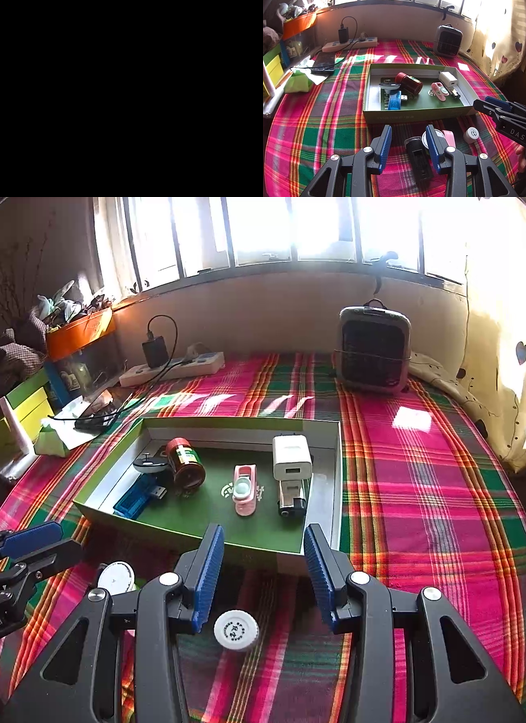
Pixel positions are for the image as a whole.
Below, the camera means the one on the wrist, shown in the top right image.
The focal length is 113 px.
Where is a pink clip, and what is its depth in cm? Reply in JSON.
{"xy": [439, 90], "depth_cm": 24.4}
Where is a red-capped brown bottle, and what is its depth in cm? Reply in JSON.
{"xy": [409, 83], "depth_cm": 23.0}
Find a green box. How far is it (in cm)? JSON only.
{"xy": [401, 116], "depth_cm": 17.9}
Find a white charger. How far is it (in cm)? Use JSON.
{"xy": [448, 79], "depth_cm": 26.0}
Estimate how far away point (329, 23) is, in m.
0.381
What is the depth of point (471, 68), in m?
0.424
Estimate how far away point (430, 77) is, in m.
0.312
